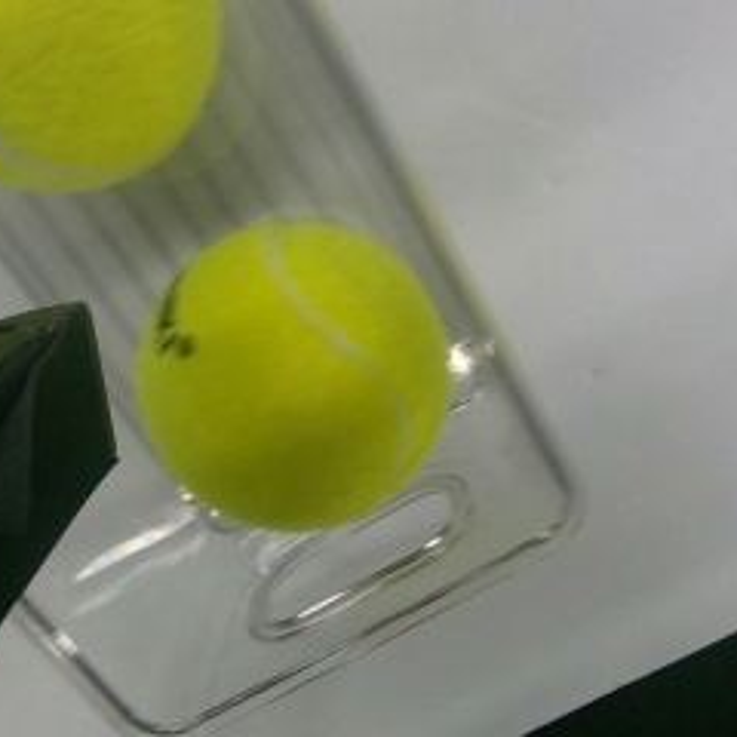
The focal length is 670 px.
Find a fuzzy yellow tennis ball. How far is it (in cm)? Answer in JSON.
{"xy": [296, 376], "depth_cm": 11.4}
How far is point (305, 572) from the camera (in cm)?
20.2
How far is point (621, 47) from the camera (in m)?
0.167
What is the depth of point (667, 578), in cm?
21.7
